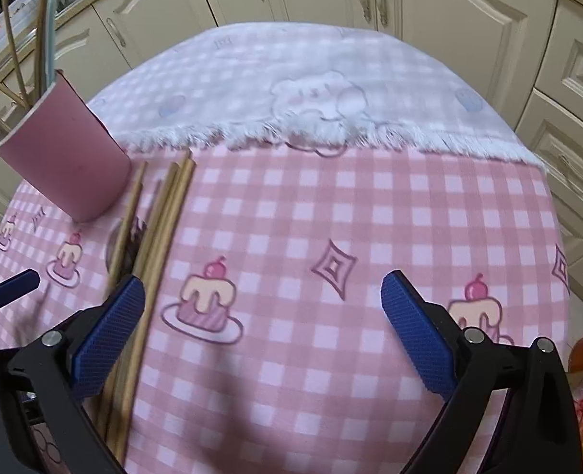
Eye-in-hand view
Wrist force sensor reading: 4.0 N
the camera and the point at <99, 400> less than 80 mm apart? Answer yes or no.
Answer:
no
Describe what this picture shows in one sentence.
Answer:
A gripper with dark blue fingertips is over a pink and white checked tablecloth, with several thin sticks by its left finger and a pink cup holding more sticks nearby.
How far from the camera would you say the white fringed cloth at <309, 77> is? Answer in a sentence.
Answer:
That's 226 mm.
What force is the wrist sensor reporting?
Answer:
4.0 N
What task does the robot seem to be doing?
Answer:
Handling thin wooden sticks
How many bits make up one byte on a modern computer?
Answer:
Eight bits
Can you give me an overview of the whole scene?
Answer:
A table is covered with a pink and white checked cloth decorated with purple butterflies and diamond shapes, and a pale fringed band runs near its far edge. A pink cup with sticks in it is at the upper left, and more thin sticks are beside the left finger of a black and blue gripper. Cream-colored cabinet doors are visible behind the table.
